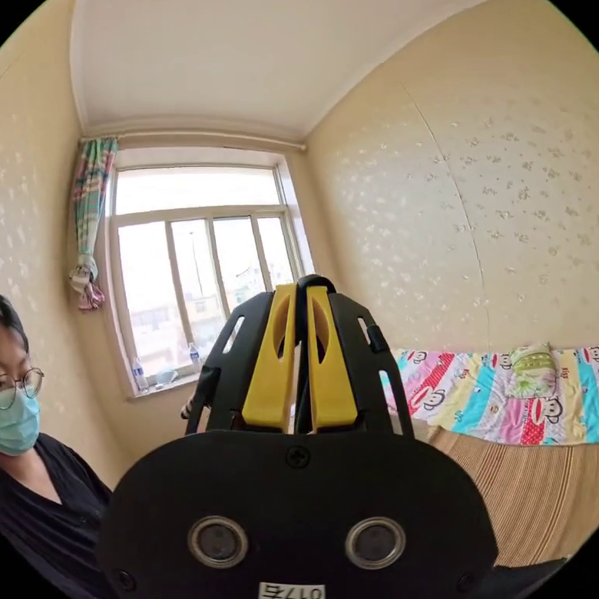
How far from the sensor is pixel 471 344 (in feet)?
4.047

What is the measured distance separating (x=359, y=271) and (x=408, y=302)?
0.563m

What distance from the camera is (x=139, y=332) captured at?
1395mm

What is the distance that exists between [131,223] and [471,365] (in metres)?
2.774

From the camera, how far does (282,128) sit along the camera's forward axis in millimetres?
1894

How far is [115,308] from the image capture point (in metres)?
1.272

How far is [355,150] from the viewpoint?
1.597 metres

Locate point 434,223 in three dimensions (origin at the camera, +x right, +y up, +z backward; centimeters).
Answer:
(94.3, 52.6, -128.0)

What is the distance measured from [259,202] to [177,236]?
0.906m

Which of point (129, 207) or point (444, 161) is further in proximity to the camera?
point (129, 207)

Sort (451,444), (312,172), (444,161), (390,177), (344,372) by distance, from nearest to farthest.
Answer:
1. (344,372)
2. (451,444)
3. (444,161)
4. (390,177)
5. (312,172)

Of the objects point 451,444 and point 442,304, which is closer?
point 451,444

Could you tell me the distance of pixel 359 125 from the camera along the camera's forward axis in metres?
1.469

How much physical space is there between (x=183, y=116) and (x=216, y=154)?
517 mm

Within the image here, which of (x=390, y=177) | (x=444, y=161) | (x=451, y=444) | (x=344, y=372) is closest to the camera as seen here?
(x=344, y=372)

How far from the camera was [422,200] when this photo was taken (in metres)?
1.296

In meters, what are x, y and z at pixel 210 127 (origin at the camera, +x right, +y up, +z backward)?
(-0.857, 1.651, -1.574)

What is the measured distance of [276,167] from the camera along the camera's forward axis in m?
2.168

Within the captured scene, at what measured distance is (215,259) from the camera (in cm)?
177.7

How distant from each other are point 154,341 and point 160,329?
10.1 centimetres

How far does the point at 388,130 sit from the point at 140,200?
7.142 feet

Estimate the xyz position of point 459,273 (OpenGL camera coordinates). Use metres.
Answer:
(1.086, 0.167, -1.224)

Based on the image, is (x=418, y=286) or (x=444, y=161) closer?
(x=444, y=161)
